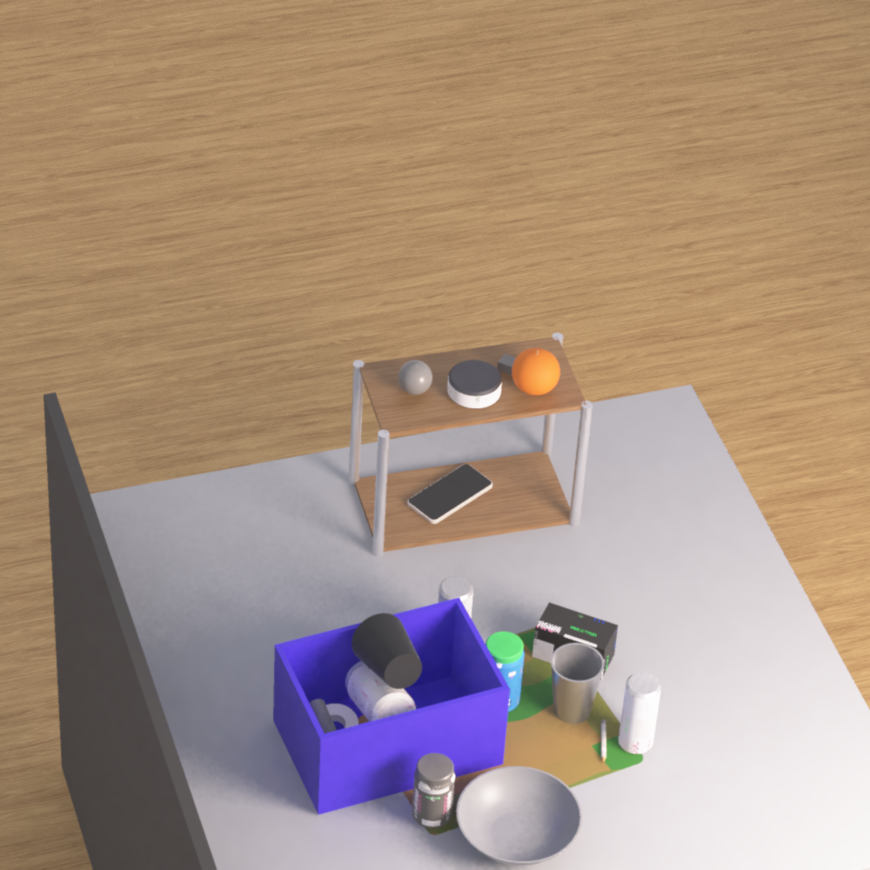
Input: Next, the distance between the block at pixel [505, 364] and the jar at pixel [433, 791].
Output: 0.77 metres
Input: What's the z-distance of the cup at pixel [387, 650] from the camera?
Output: 4.76 metres
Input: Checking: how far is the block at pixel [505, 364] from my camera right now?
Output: 5.12 metres
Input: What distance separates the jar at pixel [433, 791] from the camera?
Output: 4.71 metres
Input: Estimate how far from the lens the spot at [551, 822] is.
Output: 4.79 metres
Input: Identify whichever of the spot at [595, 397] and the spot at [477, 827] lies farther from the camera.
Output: The spot at [595, 397]
